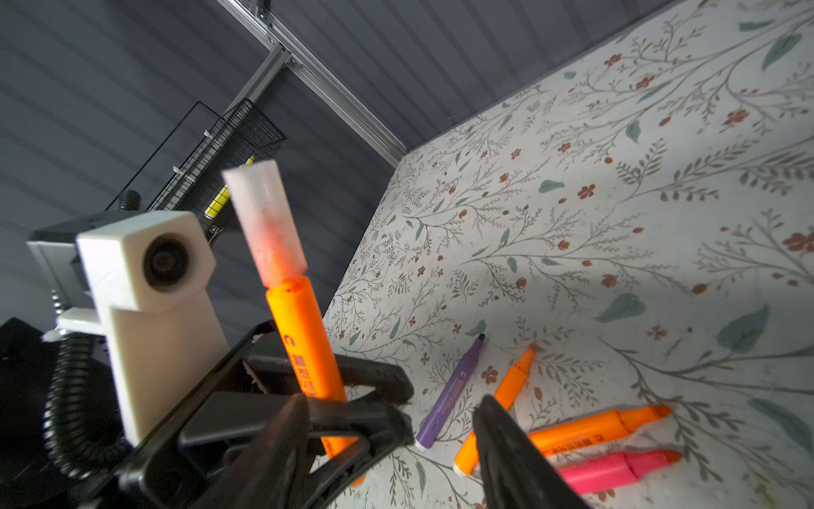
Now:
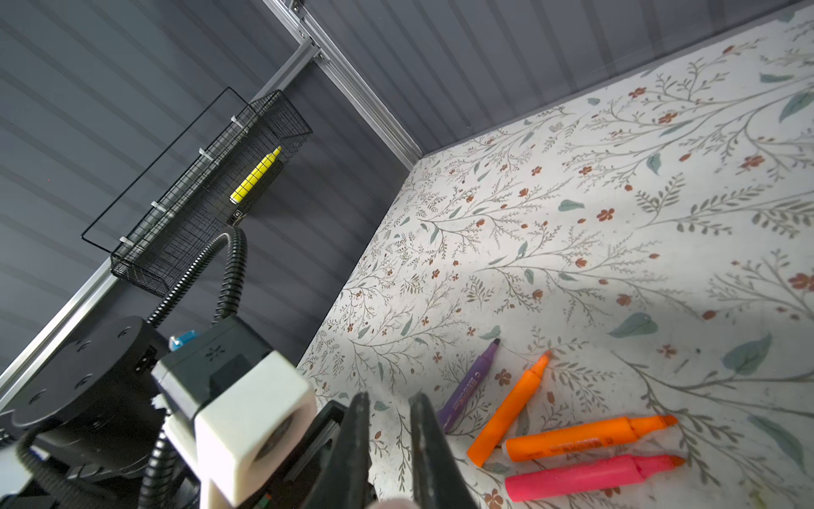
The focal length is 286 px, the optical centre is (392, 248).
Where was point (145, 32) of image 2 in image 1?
[108, 54]
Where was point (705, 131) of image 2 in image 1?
[684, 91]
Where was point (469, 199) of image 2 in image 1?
[452, 190]
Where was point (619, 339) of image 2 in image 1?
[605, 324]
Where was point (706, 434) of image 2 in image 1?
[703, 423]
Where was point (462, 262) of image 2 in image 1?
[446, 257]
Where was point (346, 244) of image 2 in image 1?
[335, 250]
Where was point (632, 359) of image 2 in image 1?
[620, 344]
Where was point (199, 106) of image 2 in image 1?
[170, 124]
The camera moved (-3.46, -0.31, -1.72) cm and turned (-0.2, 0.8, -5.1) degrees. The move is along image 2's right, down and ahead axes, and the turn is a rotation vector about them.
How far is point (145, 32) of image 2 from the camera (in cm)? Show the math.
In image 1: (108, 54)
Lens distortion: small, but non-square pixels can throw off triangulation
Depth by eye: about 52.7 cm
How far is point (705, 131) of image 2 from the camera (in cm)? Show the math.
In image 1: (684, 91)
Lens distortion: small, but non-square pixels can throw off triangulation
Depth by eye: about 28.7 cm
